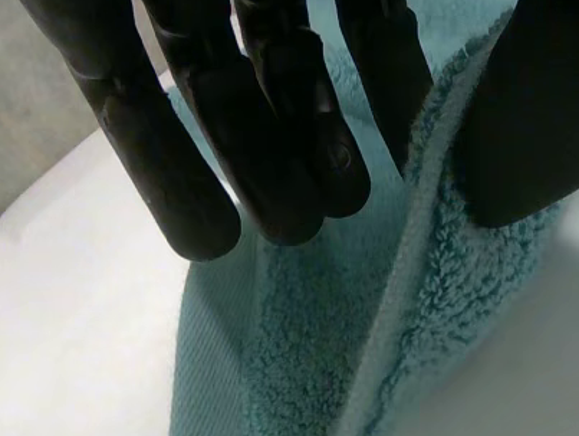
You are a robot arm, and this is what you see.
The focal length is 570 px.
1. Checking: how far is the spot at [85, 135] from my camera right now? A rough figure will do.
66 centimeters
2. What distance separates the spot at [112, 252] from the camera? A rough figure will do.
37 centimeters
3. Measure how far the spot at [137, 410] and the spot at [151, 315] are from each other. A rough figure will do.
6 centimeters
4. camera to the spot at [84, 199] distance pls
A rough figure will do.
50 centimeters
5. Say which is nearer to the lens: the spot at [73, 380] or the spot at [6, 312].
The spot at [73, 380]
6. The spot at [85, 135] to the spot at [112, 252], how far? A rough figure will do.
33 centimeters
7. What is the depth value of the spot at [137, 410]? A rough figure will do.
24 centimeters
8. How far back from the lens is the spot at [151, 315]? A rough figure will do.
29 centimeters
